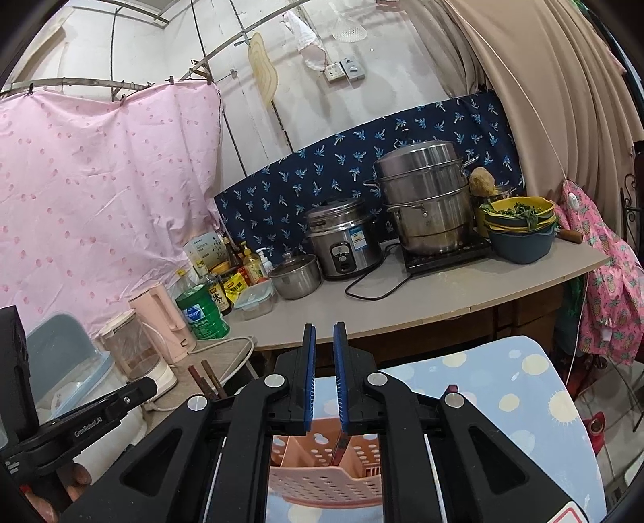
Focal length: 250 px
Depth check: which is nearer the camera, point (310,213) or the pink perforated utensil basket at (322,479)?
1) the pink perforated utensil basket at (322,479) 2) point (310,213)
1)
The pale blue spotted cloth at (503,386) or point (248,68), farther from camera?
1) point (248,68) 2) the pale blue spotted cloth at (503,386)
1)
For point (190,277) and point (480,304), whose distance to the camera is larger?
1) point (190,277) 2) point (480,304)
1)
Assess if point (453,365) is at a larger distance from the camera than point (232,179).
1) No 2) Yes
1)
